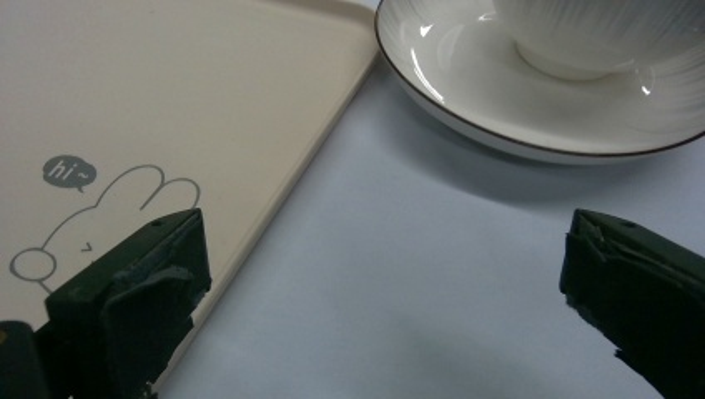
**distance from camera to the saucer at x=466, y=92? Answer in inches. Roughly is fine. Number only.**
8

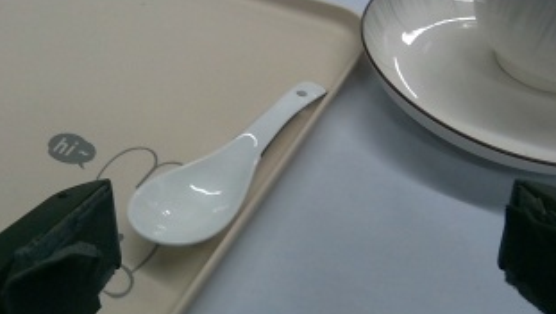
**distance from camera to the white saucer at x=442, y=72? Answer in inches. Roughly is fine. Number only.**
9

